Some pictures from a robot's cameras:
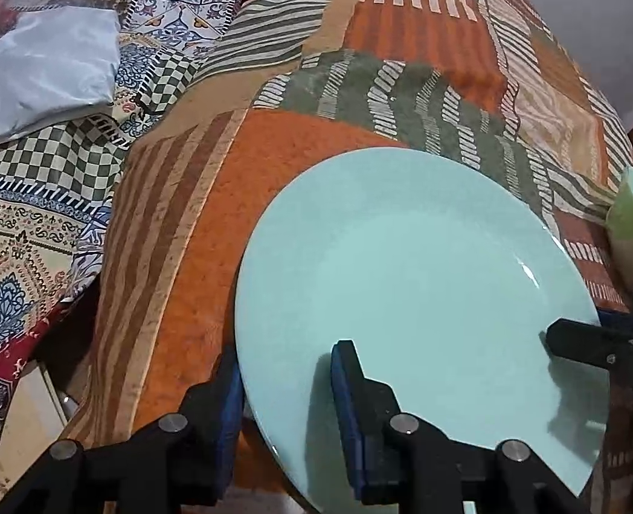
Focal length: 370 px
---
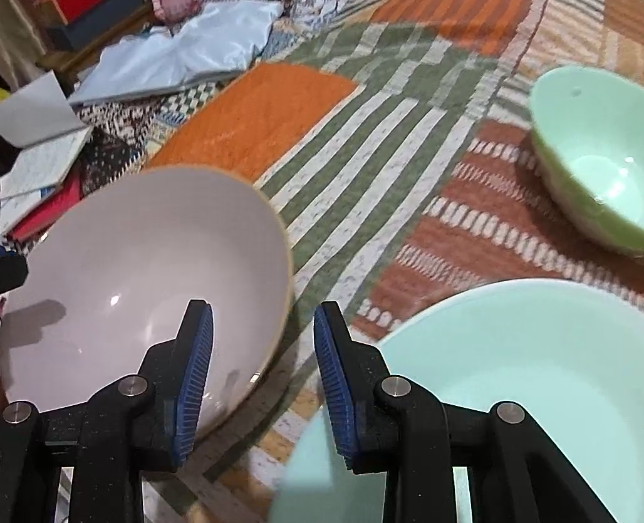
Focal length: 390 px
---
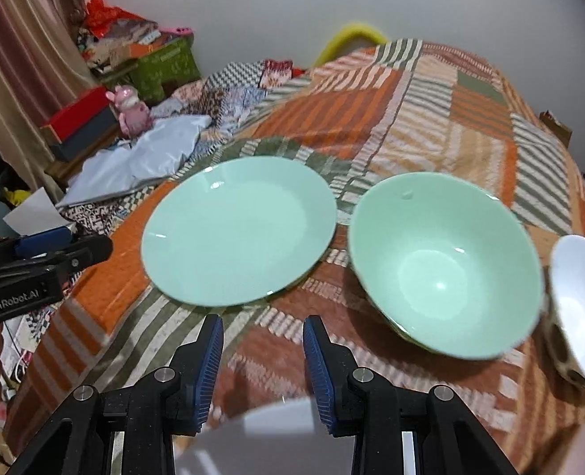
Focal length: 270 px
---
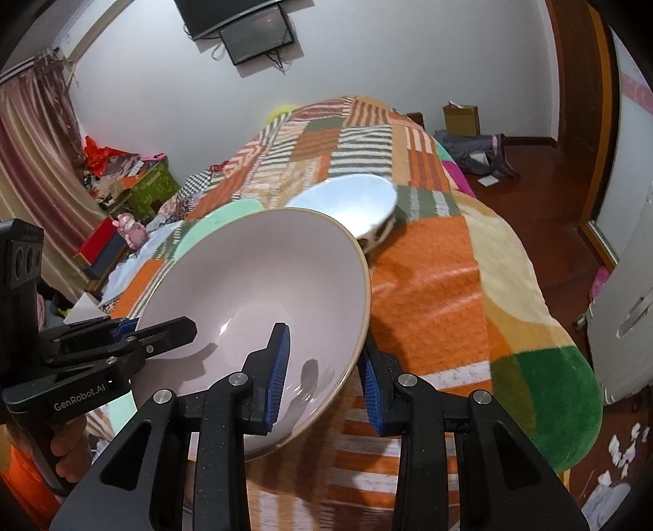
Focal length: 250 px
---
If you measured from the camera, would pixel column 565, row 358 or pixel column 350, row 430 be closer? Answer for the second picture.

pixel column 350, row 430

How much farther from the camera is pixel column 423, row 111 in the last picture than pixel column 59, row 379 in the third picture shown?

1.158 meters

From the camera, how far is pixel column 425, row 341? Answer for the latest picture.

0.165 meters

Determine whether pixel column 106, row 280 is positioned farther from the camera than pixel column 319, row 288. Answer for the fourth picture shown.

yes

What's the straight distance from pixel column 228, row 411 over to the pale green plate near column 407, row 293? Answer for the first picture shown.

0.092 meters

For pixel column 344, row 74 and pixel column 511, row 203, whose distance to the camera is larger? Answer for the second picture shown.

pixel column 344, row 74

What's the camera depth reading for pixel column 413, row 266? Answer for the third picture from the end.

0.194 meters

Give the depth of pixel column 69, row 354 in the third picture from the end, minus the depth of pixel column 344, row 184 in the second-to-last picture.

-0.126 meters

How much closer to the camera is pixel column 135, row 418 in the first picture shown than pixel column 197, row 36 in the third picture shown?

1.178 meters

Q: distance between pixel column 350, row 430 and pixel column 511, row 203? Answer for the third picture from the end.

0.181 meters

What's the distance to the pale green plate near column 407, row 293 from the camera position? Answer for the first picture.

0.151 meters

